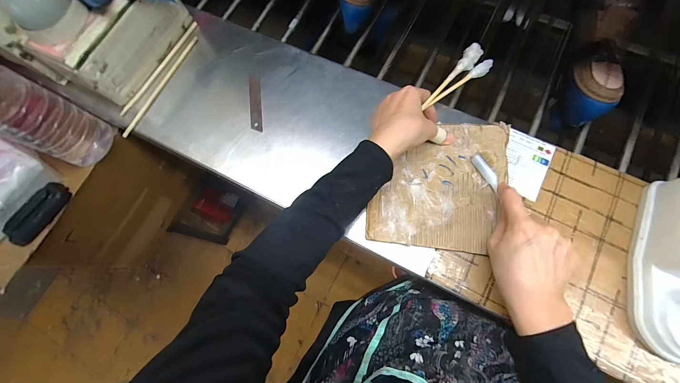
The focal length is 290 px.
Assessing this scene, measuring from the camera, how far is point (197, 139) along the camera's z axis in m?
0.420

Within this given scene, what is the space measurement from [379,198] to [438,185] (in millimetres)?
79

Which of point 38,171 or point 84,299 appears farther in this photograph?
point 84,299

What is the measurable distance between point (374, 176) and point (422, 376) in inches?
8.59

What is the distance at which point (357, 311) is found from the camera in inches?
15.62

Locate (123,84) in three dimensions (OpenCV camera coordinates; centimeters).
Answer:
(-33.5, -16.6, 44.6)

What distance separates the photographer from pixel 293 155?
0.414 metres

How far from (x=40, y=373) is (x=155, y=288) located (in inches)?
19.13

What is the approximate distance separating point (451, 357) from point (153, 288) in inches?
51.06

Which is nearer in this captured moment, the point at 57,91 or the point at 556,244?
the point at 556,244

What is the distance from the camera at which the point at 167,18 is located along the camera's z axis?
0.457m

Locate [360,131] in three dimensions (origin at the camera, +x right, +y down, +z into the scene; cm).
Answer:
(2.9, -8.6, 41.4)

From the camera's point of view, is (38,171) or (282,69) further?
(38,171)

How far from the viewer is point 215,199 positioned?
3.309 feet

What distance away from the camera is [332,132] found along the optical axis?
1.380 ft

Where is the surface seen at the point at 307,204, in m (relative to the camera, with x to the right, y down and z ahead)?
(-0.035, 0.013, 0.307)

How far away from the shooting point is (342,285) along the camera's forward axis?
1.117m

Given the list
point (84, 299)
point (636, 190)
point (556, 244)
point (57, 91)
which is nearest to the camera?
point (556, 244)

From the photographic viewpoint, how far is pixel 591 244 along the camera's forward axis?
1.136 feet

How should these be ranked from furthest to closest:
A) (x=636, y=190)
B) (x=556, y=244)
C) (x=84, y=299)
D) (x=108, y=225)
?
(x=84, y=299) → (x=108, y=225) → (x=636, y=190) → (x=556, y=244)

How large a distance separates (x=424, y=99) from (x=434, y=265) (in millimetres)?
212

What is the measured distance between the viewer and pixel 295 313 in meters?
1.063

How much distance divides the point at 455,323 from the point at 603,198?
0.793 feet
